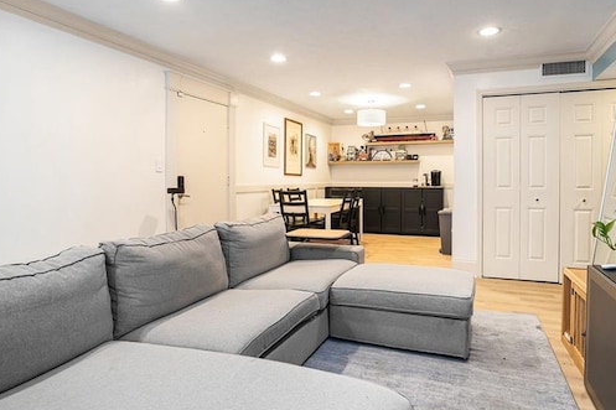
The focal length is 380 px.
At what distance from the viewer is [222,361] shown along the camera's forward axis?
4.77ft

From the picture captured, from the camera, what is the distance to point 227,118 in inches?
192

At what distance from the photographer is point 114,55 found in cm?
340

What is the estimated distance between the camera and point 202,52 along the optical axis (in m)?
3.84

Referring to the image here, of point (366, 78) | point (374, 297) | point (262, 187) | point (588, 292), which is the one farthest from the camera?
point (262, 187)

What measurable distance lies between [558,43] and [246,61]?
311 cm

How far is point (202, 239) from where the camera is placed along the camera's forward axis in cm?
239

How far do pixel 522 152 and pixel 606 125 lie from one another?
829mm

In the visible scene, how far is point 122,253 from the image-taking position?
1866 mm

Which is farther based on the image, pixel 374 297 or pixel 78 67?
pixel 78 67

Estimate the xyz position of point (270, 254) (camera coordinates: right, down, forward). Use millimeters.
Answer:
(-275, 371, 2956)

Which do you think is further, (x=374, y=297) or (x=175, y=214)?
(x=175, y=214)

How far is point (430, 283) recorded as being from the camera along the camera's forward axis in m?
2.53

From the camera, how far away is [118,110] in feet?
11.3

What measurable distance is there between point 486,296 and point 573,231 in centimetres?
133

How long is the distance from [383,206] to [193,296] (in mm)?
5929

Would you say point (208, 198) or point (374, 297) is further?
point (208, 198)

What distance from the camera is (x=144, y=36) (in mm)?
3435

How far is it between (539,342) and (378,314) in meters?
1.16

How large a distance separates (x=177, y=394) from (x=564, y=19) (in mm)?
3628

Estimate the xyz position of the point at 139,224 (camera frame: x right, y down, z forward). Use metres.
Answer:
(-1.57, 0.18, 3.71)

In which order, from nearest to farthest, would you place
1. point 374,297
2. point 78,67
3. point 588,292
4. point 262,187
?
point 588,292 → point 374,297 → point 78,67 → point 262,187

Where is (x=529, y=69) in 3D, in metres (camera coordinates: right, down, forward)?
(2.42, -1.47, 4.00)
